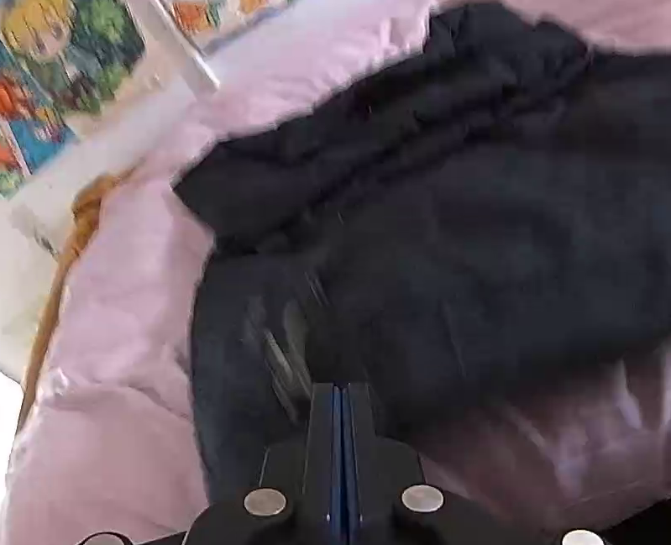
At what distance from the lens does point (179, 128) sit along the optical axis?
83.3 cm

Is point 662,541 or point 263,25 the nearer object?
point 662,541

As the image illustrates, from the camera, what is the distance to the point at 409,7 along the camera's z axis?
0.799 m

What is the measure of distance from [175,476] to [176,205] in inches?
15.57

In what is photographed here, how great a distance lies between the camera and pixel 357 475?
84 mm

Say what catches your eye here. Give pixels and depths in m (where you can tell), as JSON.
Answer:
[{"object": "pink duvet", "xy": [126, 353], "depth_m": 0.406}, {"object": "black padded jacket", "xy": [512, 219]}]

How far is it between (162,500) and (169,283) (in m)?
0.251

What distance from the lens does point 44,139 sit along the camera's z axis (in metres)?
0.967

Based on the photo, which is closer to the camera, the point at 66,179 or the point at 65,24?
the point at 65,24

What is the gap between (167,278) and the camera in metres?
0.497

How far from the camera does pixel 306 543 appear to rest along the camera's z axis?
0.071 meters

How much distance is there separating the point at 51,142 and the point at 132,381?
835 mm

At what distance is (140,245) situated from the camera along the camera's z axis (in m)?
0.579

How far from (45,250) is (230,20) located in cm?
69.9

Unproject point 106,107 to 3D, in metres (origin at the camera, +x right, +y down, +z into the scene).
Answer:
(-0.464, -0.333, 0.952)

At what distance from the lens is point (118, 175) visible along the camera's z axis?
3.380 ft

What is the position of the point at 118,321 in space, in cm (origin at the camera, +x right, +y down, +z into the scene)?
(-21.0, 4.7, 47.6)

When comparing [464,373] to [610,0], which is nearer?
[464,373]
